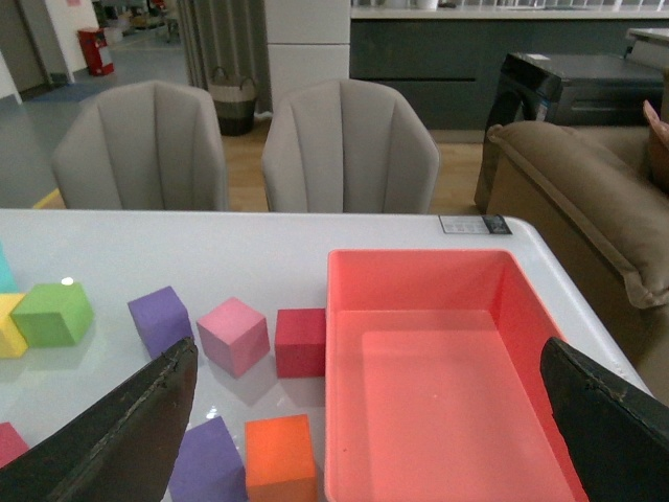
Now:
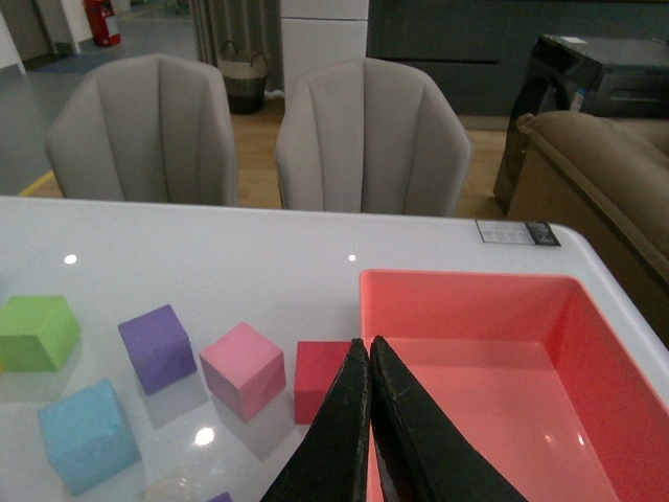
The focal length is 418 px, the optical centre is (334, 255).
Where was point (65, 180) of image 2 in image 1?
[70, 195]
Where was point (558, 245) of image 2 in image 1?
[510, 233]
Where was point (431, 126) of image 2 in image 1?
[401, 136]
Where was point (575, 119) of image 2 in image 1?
[537, 128]
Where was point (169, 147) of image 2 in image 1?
[165, 163]
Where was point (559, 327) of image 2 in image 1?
[499, 295]
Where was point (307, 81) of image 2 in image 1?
[289, 100]
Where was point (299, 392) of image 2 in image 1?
[279, 346]
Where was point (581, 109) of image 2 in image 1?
[545, 119]
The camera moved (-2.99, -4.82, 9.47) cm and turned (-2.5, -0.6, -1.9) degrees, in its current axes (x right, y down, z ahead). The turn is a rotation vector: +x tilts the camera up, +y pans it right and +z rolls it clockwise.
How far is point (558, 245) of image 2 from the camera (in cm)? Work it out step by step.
In image 1: (510, 233)
Lens distortion: small
Without the rotation = (510, 233) rotated by (2.5, 0.6, 1.9) degrees = (517, 220)
Parallax in x = 517 - 558 = -41 px
Pixels from centre = 517 - 334 = 183 px
Depth = (focal length * move right - pixels from centre * move ahead) / parallax = (418 * (-2.99) - 183 * 9.47) / (-41) = (-1249.82 - 1733.01) / (-41) = -2982.83 / (-41) = 72.8 cm
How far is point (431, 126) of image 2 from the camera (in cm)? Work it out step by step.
In image 1: (401, 136)
Lens distortion: small
Without the rotation = (401, 136) rotated by (2.5, 0.6, 1.9) degrees = (411, 118)
Parallax in x = 411 - 431 = -20 px
Pixels from centre = 411 - 334 = 77 px
Depth = (focal length * move right - pixels from centre * move ahead) / parallax = (418 * (-2.99) - 77 * 9.47) / (-20) = (-1249.82 - 729.19) / (-20) = -1979.01 / (-20) = 99.0 cm
